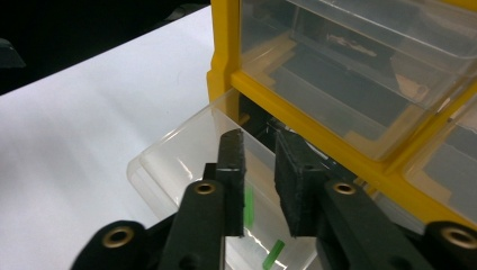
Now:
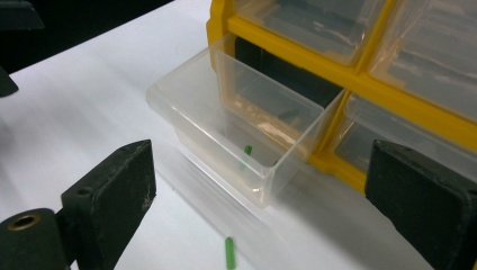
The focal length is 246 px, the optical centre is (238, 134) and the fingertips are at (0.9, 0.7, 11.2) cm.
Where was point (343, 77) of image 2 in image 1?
[369, 173]
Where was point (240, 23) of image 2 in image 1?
[245, 81]
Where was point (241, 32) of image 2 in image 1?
[246, 91]
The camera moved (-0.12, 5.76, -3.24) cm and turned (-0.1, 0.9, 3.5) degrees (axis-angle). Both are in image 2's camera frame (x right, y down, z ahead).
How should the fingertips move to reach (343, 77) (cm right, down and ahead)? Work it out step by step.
Match in image 1: (369, 173)
Lens distortion: small
With the camera's turn undone = (369, 173) rotated by (0.1, -0.9, -3.5) degrees = (366, 164)
Parallax in y = 164 - 77 = 87 px
Pixels from centre = 164 - 134 = 30 px
Depth = (focal length × move down - pixels from centre × move ahead) / parallax = (246 × 5.76 - 30 × (-3.24)) / 87 = (1416.96 - (-97.2)) / 87 = 1514.16 / 87 = 17.4 cm
Right of the camera = (x - centre x) × depth / focal length = (343 - 238) × 17.4 / 246 = 7.4 cm
Down from the camera = (y - centre y) × depth / focal length = (77 - 134) × 17.4 / 246 = -4.0 cm
From the fingertips = (right, down, depth) - fingertips = (7.4, -4.0, 17.4) - (0.9, 0.7, 11.2) = (6.5, -4.7, 6.2) cm
Between the fingers? no
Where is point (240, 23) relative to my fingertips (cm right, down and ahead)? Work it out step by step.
Match in image 1: (245, 81)
Lens distortion: small
With the camera's turn undone = (245, 81) rotated by (0.1, -0.9, -3.5) degrees = (238, 80)
Parallax in y = 80 - 23 = 57 px
Pixels from centre = 80 - 134 = -54 px
Depth = (focal length × move down - pixels from centre × move ahead) / parallax = (246 × 5.76 - (-54) × (-3.24)) / 57 = (1416.96 - 174.96) / 57 = 1242 / 57 = 21.8 cm
Right of the camera ≈ 0.2 cm
Down from the camera ≈ -10.0 cm
From the fingertips = (right, down, depth) - fingertips = (0.2, -10.0, 21.8) - (0.9, 0.7, 11.2) = (-0.7, -10.7, 10.6) cm
Between the fingers? no
